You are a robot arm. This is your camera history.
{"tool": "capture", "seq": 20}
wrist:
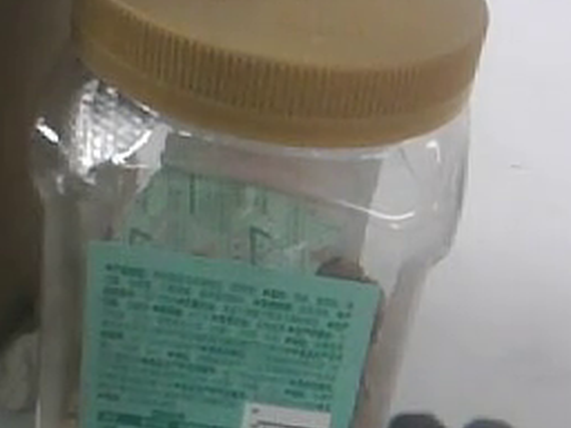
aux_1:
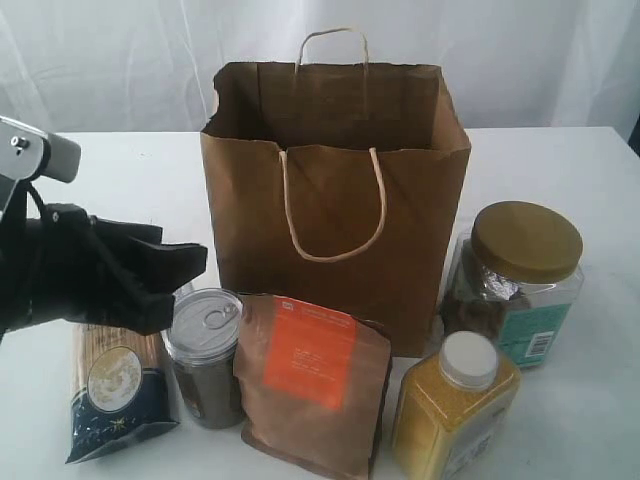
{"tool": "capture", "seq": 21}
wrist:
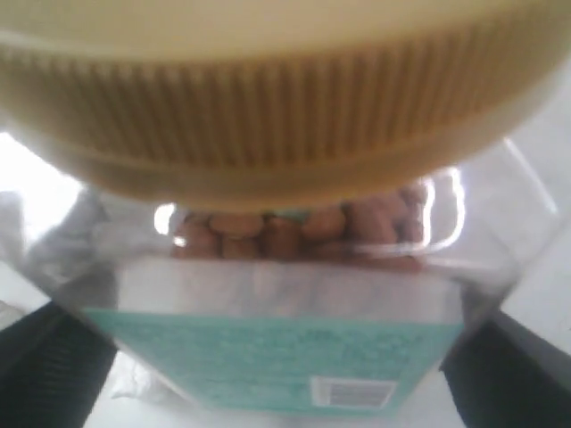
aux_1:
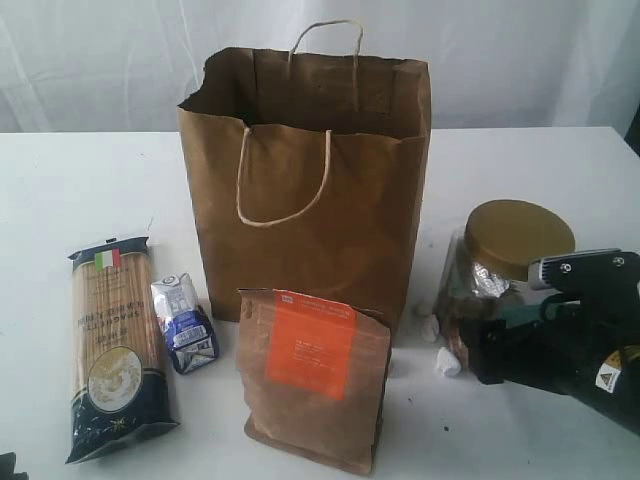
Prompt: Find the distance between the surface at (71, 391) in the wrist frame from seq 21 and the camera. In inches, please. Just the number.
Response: 3.7

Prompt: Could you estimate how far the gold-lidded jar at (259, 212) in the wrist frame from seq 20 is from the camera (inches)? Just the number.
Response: 9.3

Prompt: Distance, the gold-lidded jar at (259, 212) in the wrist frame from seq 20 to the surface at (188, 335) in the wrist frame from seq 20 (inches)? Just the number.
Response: 1.5

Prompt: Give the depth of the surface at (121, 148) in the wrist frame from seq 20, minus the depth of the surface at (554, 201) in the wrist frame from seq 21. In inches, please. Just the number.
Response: 1.6

